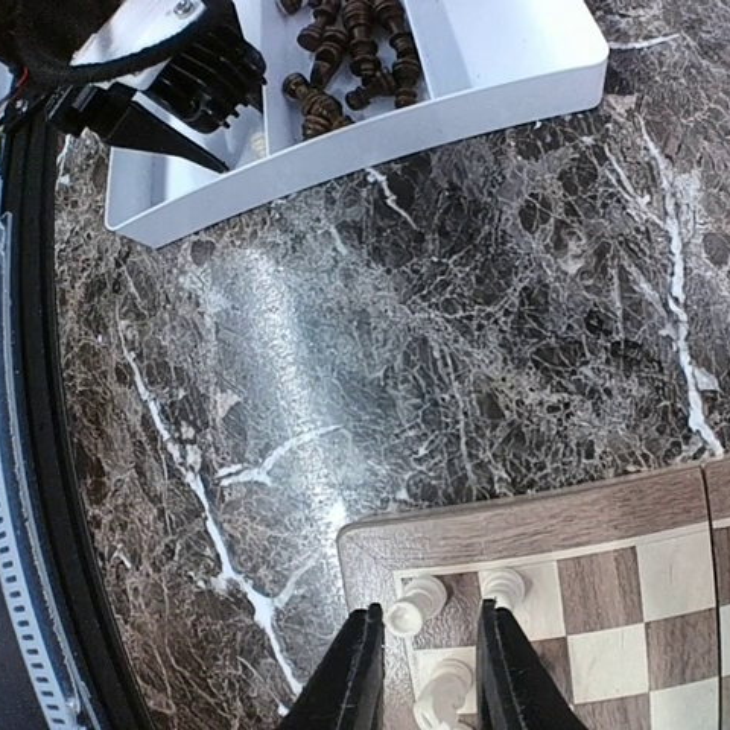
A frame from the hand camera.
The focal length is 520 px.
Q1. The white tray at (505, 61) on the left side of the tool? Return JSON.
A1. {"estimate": false}

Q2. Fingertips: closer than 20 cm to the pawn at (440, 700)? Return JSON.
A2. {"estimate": true}

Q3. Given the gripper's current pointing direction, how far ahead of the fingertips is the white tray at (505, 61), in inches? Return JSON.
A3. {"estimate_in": 8.5}

